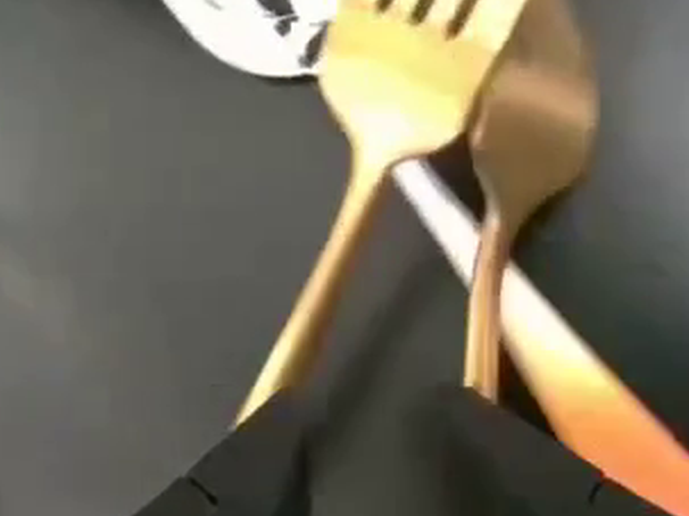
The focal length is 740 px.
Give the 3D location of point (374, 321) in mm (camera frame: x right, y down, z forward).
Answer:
(5, 12, 137)

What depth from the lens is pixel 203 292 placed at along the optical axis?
158mm

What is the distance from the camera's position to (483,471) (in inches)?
3.09

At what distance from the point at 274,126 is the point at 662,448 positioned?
96 mm

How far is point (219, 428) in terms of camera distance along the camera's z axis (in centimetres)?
15.0

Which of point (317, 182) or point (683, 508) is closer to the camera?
point (683, 508)

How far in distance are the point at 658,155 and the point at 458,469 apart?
6.3 cm

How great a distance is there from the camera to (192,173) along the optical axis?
0.166 meters

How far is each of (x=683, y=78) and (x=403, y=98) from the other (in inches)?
1.79

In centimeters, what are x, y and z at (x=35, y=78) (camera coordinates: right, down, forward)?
(-8.6, -5.0, 19.9)

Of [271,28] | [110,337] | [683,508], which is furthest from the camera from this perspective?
[110,337]

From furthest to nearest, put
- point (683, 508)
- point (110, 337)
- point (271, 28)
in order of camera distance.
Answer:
point (110, 337)
point (271, 28)
point (683, 508)

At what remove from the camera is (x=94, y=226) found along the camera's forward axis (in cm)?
17.8

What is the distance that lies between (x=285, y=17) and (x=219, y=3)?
0.015m

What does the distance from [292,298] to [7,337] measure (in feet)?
0.295

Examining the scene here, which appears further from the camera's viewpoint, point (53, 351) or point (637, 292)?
point (53, 351)

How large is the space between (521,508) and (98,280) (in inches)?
5.18

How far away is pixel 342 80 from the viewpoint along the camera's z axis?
4.50 inches

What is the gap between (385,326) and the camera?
0.446ft

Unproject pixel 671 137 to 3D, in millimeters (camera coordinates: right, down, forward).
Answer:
(51, -19, 118)

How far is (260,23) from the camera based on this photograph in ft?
0.478

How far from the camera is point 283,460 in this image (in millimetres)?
76

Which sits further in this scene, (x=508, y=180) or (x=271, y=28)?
(x=271, y=28)
